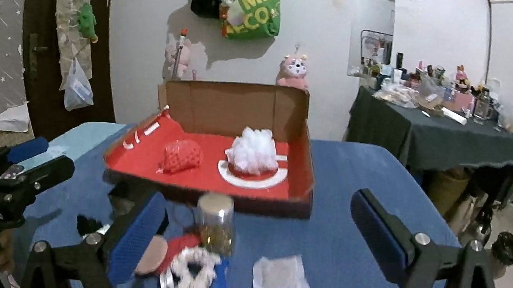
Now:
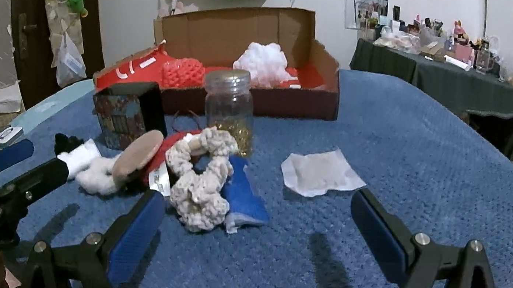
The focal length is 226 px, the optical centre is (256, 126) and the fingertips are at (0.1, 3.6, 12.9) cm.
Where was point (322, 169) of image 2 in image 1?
[282, 274]
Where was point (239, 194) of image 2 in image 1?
out of view
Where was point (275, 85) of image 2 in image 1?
[264, 172]
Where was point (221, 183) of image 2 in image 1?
[207, 287]
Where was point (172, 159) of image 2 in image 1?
[175, 268]
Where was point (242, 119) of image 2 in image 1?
[226, 228]
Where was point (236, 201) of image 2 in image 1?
out of view
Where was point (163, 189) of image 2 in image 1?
[169, 287]
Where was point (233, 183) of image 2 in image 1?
[216, 283]
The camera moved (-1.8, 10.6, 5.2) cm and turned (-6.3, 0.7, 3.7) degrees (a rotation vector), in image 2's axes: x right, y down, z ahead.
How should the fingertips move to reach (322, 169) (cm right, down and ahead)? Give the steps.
Same point in image 1: (282, 274)
Lens distortion: too large to triangulate
Depth by eye ≈ 18.0 cm
Right of the camera ≈ 5.5 cm
Down from the camera ≈ 3.6 cm
From the fingertips = (right, down, depth) − fingertips = (5.5, 3.6, 18.0) − (0.1, 3.6, 12.9) = (5.4, 0.0, 5.1) cm
Between the fingers? no
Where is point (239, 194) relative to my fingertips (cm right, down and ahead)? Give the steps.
Same point in image 1: out of view, so can't triangulate
Depth by eye ≈ 14.5 cm
Right of the camera ≈ -1.2 cm
Down from the camera ≈ 4.5 cm
From the fingertips = (right, down, depth) − fingertips = (-1.2, 4.5, 14.5) − (0.1, 3.6, 12.9) = (-1.3, 0.9, 1.6) cm
Between the fingers? maybe
